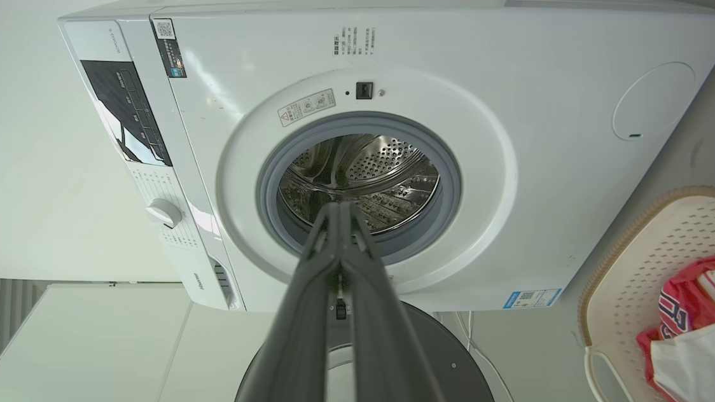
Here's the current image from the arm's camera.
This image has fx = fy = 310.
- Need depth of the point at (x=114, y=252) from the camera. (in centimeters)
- About 133 cm
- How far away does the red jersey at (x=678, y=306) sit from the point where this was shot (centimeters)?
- About 42 cm
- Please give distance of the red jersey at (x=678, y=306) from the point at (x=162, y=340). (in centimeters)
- About 150 cm
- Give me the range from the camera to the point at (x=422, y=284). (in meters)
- About 0.67 m
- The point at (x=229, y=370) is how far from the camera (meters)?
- About 1.12 m
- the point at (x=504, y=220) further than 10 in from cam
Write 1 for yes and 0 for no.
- 1
